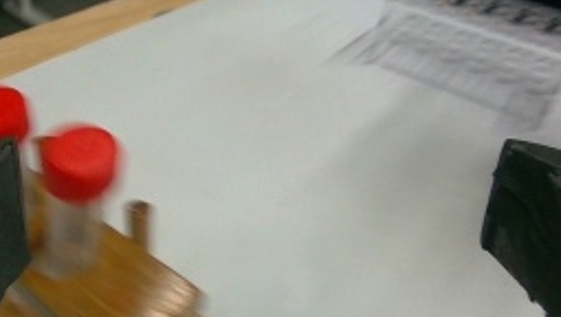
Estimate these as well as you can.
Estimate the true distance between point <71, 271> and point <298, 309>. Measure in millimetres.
roughly 136mm

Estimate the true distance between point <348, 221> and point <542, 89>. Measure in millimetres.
roughly 229mm

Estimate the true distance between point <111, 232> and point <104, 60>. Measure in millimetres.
roughly 285mm

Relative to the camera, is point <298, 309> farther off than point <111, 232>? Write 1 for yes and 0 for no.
1

